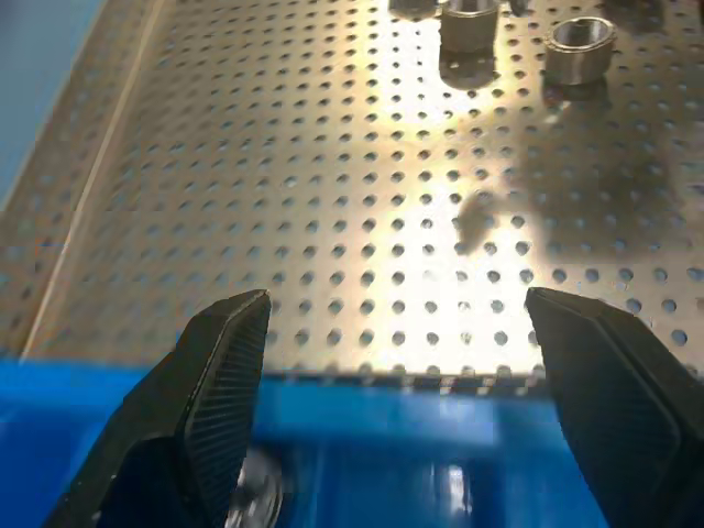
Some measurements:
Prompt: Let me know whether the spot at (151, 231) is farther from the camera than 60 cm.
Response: nope

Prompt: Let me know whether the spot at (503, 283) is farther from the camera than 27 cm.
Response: nope

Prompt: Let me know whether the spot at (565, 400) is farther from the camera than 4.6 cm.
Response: yep

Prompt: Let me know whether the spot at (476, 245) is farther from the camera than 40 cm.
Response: nope

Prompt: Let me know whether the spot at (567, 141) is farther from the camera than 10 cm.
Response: yep

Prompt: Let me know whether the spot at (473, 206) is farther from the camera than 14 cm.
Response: yep

